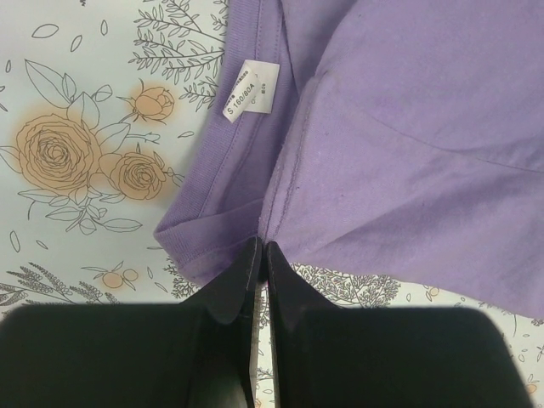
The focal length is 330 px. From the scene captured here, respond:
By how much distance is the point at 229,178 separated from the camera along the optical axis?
0.179 meters

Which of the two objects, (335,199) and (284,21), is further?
(335,199)

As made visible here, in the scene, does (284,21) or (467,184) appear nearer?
(284,21)

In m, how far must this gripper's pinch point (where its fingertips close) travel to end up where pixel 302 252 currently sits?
0.049

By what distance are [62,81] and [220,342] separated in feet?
0.538

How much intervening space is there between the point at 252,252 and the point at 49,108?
0.128 metres

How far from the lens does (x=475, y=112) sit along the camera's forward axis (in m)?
0.189

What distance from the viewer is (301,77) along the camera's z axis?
17.0 cm

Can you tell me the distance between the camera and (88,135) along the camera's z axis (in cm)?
17.0

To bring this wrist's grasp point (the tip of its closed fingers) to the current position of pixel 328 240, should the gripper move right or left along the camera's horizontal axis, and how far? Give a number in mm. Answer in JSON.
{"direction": "right", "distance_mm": 38}

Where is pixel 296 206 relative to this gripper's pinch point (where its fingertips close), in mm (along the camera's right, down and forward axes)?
(18, -18, 30)

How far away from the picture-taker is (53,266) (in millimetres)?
190

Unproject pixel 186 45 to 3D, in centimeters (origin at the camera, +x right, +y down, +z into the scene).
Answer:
(-3.9, -7.9, 16.2)

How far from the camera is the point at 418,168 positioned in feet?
0.632

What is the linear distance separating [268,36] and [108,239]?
0.140 meters

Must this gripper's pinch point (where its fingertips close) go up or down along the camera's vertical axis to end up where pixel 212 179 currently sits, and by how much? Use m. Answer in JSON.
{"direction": "up", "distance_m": 0.033}

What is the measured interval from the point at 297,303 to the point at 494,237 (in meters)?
0.190

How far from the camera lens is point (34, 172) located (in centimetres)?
17.2

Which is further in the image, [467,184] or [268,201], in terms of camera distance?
[467,184]

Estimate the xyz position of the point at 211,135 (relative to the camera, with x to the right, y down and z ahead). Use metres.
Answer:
(-0.028, -0.037, 0.175)

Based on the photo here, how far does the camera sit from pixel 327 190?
182 mm

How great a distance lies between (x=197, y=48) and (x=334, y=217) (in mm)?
113

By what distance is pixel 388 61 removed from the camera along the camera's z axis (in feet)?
0.571

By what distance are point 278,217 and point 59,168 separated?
0.385 feet

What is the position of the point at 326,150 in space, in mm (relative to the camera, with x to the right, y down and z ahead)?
(33, -30, 177)
